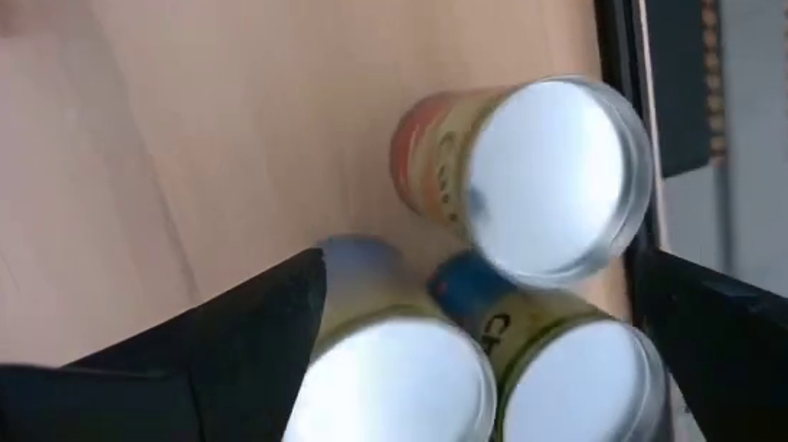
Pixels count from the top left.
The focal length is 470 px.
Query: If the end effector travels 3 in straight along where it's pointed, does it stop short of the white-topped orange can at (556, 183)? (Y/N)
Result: N.
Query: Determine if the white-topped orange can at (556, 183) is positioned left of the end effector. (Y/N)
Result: N.
